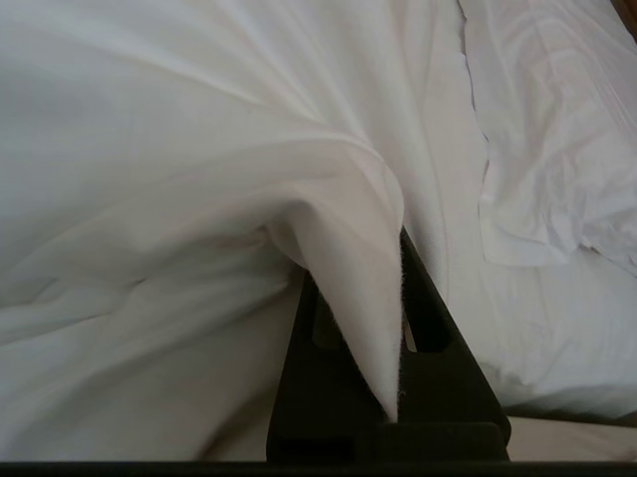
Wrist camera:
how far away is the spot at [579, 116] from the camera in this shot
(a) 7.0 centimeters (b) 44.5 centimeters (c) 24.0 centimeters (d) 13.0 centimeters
b
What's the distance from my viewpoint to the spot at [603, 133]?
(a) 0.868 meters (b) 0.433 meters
b
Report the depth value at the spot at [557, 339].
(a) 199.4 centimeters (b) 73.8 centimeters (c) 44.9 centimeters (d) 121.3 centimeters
c
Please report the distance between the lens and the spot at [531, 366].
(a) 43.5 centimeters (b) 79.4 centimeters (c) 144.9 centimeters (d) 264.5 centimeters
a
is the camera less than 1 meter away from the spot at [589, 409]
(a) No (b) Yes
b
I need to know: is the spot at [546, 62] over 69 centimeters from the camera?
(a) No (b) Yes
a
